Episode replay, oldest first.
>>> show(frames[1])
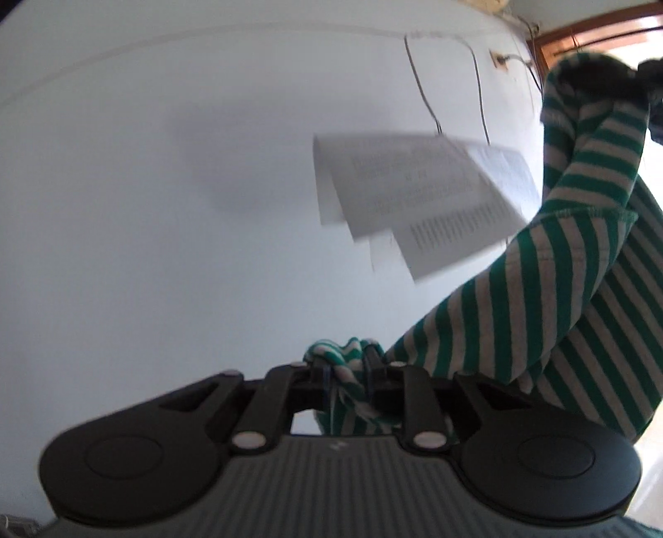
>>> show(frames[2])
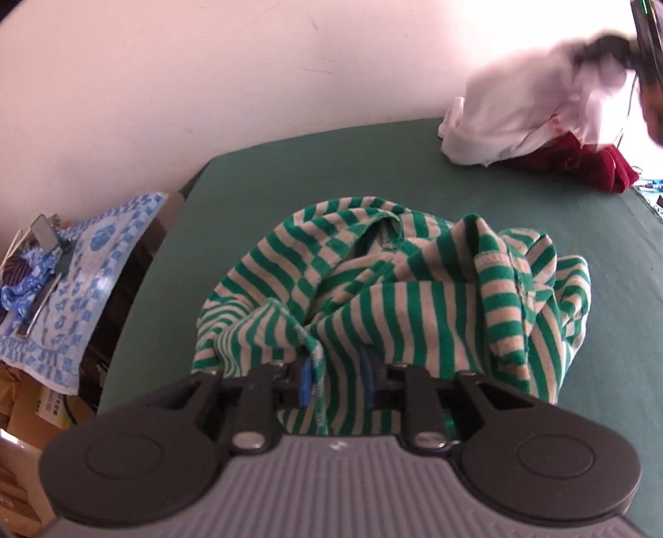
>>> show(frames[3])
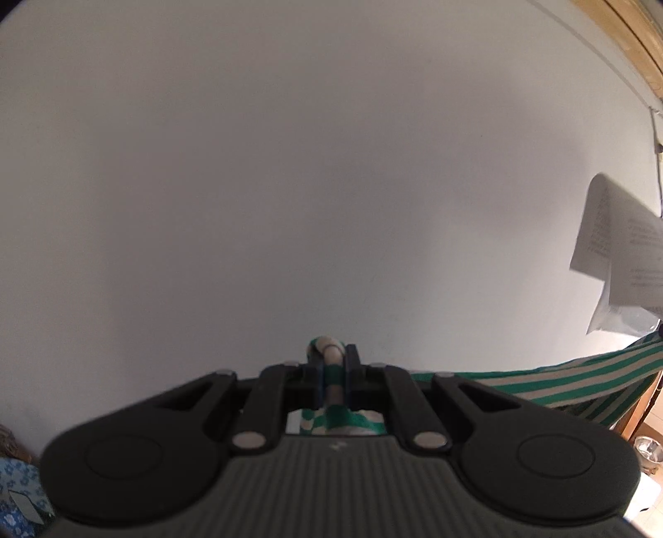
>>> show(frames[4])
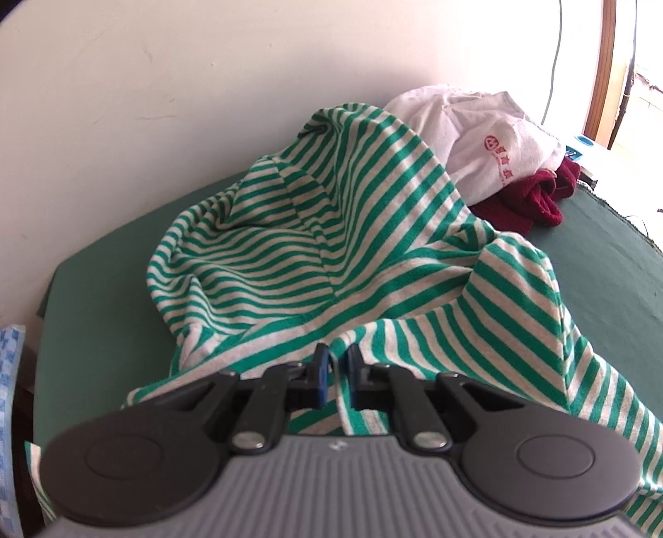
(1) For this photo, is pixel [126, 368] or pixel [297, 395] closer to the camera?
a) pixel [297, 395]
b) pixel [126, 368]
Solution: a
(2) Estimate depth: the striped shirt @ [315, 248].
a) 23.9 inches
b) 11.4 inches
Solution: b
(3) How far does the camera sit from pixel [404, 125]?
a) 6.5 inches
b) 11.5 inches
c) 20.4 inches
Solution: b
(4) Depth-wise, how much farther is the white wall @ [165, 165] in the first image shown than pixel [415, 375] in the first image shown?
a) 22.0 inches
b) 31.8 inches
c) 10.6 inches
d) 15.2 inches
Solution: d
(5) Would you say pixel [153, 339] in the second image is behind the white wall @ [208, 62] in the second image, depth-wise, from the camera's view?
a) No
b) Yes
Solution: a
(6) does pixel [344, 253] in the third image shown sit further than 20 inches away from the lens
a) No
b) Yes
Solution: a
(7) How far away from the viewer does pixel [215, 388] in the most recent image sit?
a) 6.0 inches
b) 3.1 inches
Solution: b
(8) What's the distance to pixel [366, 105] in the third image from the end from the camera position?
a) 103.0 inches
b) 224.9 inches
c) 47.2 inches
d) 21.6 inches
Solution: d
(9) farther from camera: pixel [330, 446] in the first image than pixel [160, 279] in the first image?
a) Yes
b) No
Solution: b
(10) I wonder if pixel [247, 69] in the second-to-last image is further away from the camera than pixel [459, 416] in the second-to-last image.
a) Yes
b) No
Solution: a
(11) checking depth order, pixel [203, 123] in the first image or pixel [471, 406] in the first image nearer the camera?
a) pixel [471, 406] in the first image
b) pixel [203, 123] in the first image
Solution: a
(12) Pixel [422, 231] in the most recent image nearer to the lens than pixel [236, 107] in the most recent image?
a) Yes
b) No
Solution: a
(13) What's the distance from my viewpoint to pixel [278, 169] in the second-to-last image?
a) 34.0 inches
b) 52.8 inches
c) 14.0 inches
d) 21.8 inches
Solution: c
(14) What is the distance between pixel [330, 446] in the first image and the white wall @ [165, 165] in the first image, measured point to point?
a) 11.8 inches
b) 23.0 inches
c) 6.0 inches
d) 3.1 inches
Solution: b
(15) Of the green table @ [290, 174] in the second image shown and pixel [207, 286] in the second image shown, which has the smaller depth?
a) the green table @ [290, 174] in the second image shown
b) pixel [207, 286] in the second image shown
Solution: b
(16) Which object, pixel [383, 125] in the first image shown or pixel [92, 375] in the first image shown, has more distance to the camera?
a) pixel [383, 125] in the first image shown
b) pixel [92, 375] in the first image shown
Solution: a
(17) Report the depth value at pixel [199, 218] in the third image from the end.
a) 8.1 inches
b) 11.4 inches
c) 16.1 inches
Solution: c
